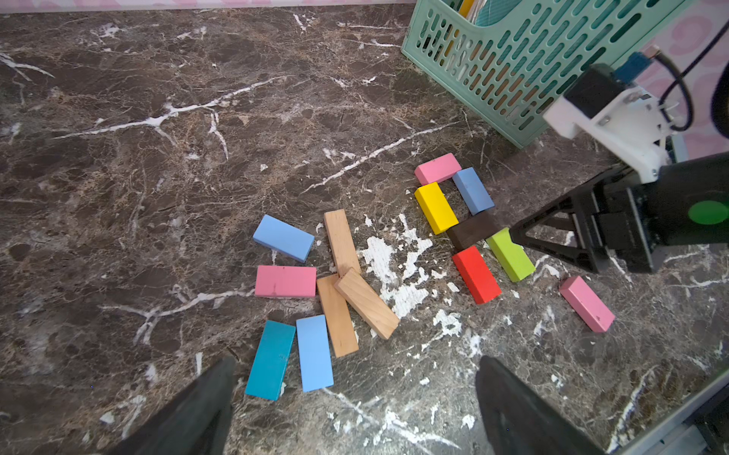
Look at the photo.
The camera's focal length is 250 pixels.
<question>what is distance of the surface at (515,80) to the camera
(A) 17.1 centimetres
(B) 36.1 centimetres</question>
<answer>(B) 36.1 centimetres</answer>
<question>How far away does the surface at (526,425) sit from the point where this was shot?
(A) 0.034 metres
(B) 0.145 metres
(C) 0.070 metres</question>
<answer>(C) 0.070 metres</answer>
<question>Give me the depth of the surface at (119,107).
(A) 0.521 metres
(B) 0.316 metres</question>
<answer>(B) 0.316 metres</answer>
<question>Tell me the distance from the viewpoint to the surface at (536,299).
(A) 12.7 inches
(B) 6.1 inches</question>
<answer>(A) 12.7 inches</answer>
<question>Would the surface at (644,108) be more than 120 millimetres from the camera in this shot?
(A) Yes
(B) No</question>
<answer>(A) Yes</answer>
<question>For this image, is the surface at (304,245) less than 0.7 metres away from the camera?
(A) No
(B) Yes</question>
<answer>(B) Yes</answer>
